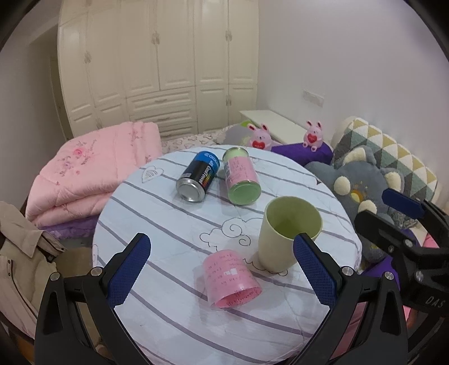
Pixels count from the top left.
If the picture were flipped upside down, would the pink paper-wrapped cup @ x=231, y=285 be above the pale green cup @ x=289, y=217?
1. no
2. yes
2. yes
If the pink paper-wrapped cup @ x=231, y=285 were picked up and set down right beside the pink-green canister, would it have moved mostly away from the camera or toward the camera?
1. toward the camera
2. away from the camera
2. away from the camera
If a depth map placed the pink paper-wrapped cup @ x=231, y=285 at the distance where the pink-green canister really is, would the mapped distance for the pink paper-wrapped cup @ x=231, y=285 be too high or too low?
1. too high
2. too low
1. too high
